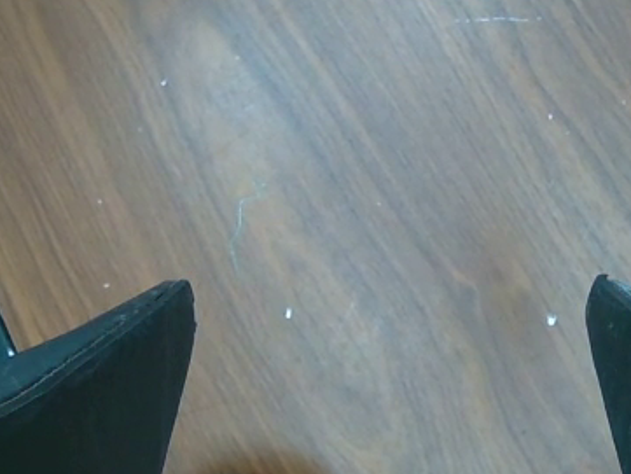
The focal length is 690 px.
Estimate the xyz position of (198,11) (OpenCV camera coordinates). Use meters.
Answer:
(-0.067, -0.130, 0.401)

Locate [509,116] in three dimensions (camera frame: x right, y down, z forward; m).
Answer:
(0.102, -0.063, 0.350)

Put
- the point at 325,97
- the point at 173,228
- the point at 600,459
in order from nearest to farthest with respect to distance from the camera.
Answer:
the point at 600,459, the point at 325,97, the point at 173,228

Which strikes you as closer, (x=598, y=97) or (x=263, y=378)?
(x=598, y=97)

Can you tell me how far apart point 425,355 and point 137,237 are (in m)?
0.178

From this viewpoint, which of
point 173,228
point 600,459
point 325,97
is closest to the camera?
point 600,459

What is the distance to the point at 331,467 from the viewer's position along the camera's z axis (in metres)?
0.376

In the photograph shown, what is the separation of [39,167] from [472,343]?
0.275 m

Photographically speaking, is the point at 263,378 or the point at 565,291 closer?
the point at 565,291

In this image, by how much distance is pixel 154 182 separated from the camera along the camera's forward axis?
407mm

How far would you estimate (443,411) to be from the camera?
35.9 centimetres

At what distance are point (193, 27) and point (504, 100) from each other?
0.183 meters

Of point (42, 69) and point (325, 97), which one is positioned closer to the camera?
point (325, 97)

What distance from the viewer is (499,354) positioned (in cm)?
35.1

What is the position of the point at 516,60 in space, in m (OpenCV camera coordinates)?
(0.105, -0.093, 0.349)

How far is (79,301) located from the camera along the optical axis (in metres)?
0.420

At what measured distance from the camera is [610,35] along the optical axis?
1.100 ft

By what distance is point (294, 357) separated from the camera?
0.382 meters

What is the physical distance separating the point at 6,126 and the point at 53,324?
0.123 m

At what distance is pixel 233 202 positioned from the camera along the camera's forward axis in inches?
15.48

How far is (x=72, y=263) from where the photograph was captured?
422mm

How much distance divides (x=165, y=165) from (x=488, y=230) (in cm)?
18.7

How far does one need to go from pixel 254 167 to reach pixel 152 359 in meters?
0.268
